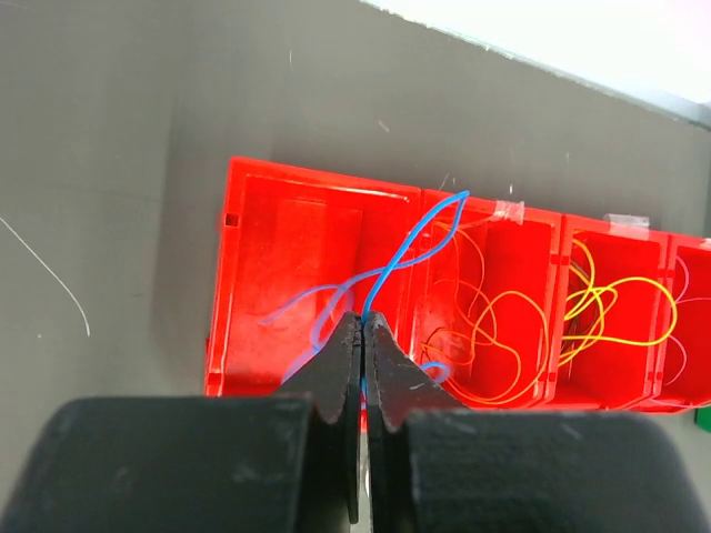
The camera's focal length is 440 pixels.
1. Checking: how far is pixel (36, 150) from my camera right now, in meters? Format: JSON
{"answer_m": 0.268}
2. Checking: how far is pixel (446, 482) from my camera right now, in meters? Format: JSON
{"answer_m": 0.030}
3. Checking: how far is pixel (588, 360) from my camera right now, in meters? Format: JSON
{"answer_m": 0.423}
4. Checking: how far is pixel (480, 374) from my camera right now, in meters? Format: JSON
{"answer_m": 0.378}
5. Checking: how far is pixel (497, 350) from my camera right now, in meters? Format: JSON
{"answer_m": 0.361}
